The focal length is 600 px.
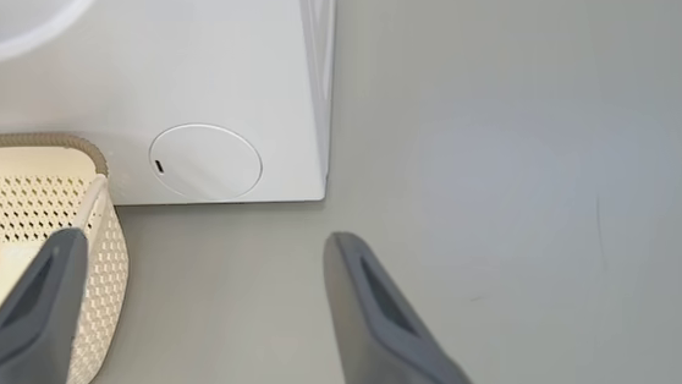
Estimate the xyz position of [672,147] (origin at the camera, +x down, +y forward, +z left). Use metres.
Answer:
(-0.041, 0.608, -0.283)

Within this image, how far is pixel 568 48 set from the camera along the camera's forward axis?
72.2cm

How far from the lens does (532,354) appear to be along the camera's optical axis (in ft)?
1.57

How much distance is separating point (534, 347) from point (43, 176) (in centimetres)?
42.8

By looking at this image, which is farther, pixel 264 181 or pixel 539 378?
pixel 264 181

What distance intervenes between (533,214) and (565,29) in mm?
284

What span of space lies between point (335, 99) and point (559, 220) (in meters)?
0.26

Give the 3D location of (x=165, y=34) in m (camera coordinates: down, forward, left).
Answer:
(-0.117, 0.428, 0.128)

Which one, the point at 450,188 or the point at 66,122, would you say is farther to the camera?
the point at 450,188

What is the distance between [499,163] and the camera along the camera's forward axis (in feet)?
2.01

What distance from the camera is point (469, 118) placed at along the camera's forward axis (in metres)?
0.66

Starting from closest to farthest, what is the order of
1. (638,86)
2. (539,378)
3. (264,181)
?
(539,378) → (264,181) → (638,86)

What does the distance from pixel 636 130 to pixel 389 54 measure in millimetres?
259

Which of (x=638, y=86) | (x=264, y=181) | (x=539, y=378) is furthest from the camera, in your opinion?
(x=638, y=86)

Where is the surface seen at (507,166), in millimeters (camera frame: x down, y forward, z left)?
(-24, 606, -148)

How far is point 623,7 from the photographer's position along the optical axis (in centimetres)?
76.3

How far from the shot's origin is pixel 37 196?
0.54 metres

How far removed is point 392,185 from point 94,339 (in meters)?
0.31

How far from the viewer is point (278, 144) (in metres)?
0.52

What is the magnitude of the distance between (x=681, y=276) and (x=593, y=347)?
3.71 inches

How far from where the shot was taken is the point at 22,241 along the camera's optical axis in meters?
0.58

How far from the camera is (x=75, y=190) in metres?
0.53
